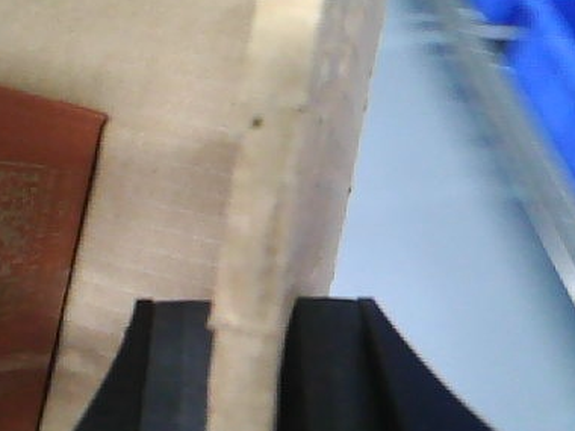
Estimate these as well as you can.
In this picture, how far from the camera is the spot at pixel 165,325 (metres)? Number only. 0.10
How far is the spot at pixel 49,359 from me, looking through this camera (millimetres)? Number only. 253
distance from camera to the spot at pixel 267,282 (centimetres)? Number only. 8
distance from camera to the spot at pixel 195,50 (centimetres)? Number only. 26
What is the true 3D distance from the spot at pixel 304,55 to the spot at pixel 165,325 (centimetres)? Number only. 4
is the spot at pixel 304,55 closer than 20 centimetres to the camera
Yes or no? Yes
